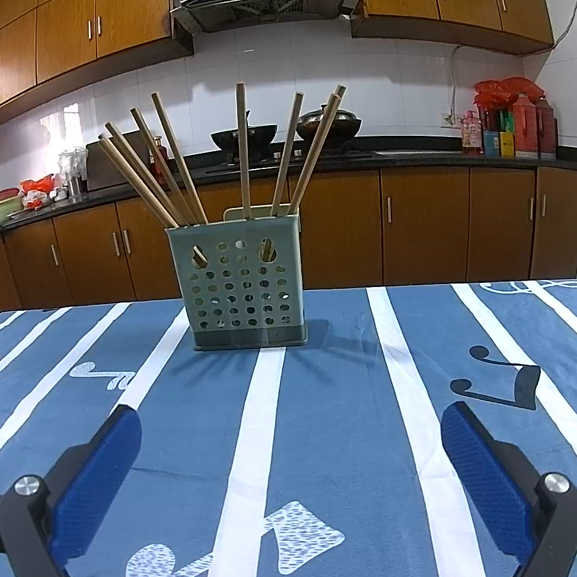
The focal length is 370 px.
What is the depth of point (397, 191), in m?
1.408
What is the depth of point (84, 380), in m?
0.354
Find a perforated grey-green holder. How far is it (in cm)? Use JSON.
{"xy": [242, 302], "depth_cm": 37.4}
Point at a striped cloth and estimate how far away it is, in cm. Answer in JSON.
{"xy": [292, 532], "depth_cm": 19.0}
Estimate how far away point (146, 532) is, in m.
0.189
